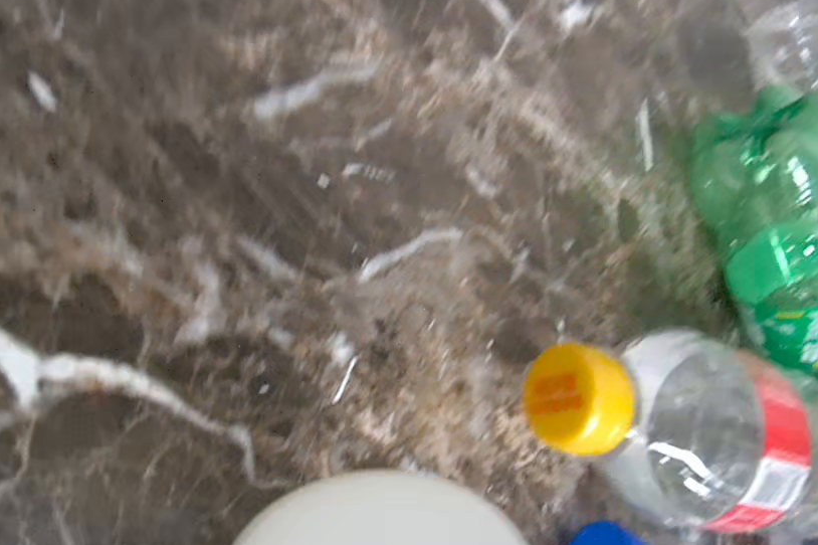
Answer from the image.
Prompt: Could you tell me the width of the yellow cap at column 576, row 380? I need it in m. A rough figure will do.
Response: 0.03

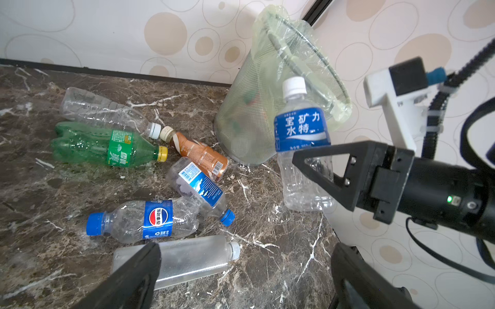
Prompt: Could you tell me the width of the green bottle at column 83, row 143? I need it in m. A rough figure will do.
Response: 0.06

